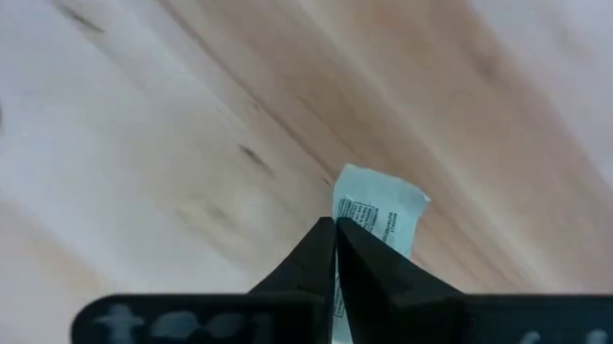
What is the depth value of the pale mint-green Stevia packet (cm)? It may not be in the frame, in which case answer "absent". Answer: The depth is 11 centimetres.
